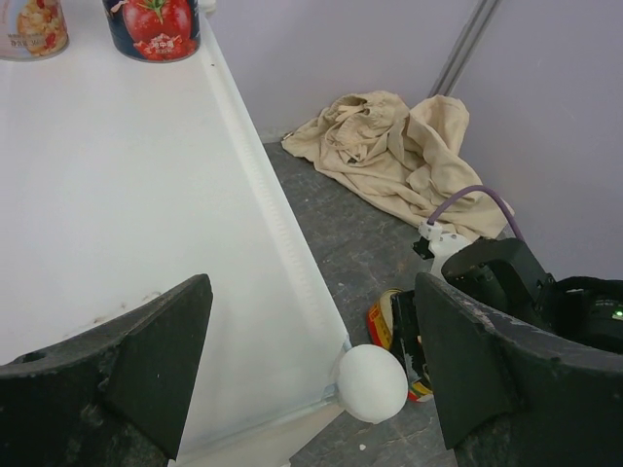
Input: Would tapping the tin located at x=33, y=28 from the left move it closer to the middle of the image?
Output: Yes.
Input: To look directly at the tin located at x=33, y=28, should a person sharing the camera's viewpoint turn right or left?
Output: Left.
